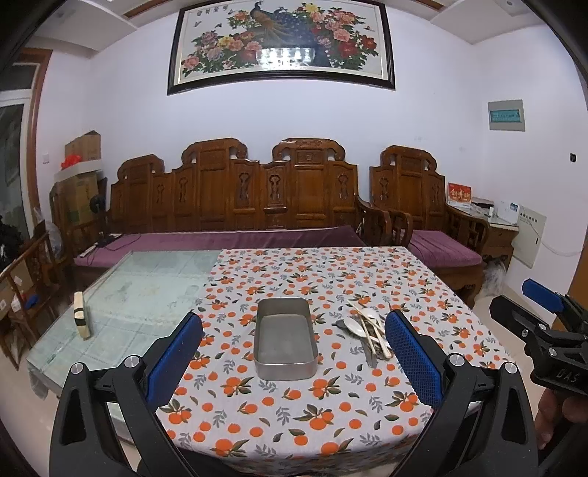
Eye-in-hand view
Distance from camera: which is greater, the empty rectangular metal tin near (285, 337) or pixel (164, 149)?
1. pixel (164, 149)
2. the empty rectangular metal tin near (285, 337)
1
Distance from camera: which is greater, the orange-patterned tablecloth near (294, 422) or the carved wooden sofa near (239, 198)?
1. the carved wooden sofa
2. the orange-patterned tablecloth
1
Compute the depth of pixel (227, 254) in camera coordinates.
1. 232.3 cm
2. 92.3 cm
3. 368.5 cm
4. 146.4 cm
2
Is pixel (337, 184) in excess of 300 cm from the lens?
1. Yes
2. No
2
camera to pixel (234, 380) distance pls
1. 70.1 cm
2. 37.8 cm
2
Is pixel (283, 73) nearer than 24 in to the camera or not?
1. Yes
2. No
2
